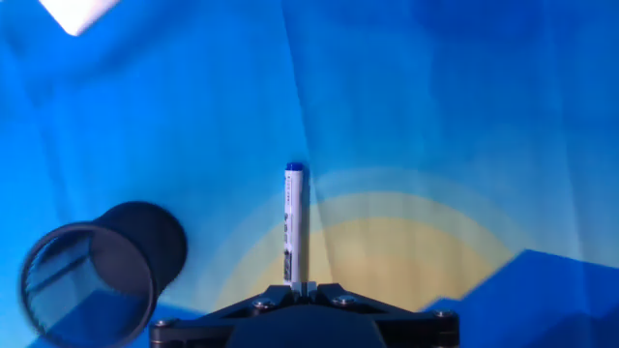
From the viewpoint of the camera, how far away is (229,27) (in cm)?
36.1

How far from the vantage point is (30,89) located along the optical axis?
1.158 feet

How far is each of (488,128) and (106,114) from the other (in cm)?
32.2

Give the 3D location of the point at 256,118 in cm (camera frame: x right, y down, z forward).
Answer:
(-4.7, -4.3, 36.7)

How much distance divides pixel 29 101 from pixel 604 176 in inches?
19.32

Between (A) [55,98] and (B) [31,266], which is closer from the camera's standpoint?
(B) [31,266]

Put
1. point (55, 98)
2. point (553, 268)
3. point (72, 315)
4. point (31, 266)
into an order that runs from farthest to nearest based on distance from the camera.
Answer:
point (553, 268) → point (55, 98) → point (72, 315) → point (31, 266)

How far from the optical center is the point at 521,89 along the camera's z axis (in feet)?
1.241

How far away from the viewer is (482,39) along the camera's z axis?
0.373 meters

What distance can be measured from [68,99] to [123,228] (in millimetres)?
135

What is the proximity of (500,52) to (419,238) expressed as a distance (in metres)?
0.174

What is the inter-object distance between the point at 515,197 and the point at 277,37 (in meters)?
0.247

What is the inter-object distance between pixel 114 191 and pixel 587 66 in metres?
0.417

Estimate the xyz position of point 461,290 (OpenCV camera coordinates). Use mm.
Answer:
(131, 106, 386)

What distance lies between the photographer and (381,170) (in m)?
0.376

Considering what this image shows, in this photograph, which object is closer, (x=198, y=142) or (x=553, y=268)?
(x=198, y=142)

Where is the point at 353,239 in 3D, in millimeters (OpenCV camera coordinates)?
(35, 60, 377)

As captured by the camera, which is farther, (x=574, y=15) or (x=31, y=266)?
(x=574, y=15)

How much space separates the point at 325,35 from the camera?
36.6 centimetres

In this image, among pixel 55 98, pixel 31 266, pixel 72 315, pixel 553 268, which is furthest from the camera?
pixel 553 268

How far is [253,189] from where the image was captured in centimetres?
37.0

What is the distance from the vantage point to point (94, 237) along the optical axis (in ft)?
1.182

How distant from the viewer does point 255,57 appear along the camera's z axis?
1.194ft
